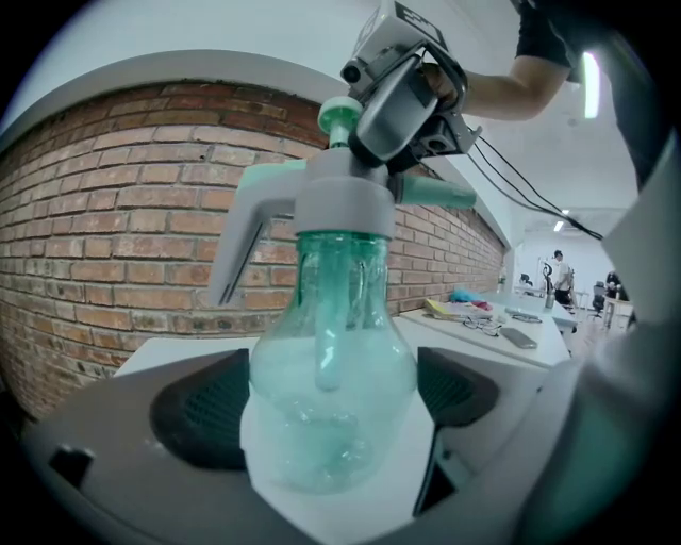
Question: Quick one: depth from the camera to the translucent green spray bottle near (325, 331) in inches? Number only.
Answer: 2

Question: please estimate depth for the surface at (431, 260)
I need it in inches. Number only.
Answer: 28

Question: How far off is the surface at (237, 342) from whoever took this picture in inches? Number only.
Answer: 13

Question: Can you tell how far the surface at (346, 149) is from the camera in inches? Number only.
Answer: 3

